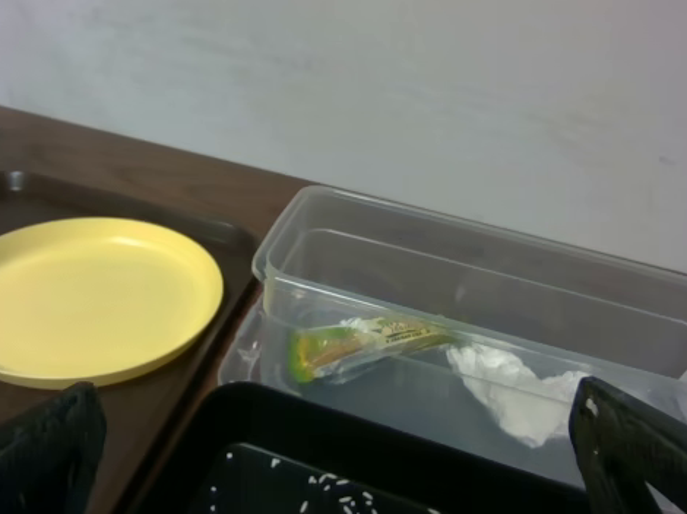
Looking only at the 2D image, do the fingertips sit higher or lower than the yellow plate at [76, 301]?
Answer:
lower
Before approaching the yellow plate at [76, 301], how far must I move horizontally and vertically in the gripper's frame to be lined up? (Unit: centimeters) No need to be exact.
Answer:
left: 18 centimetres / down: 11 centimetres
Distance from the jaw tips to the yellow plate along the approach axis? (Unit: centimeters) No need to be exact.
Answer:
22 centimetres
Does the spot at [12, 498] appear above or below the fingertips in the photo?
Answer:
below
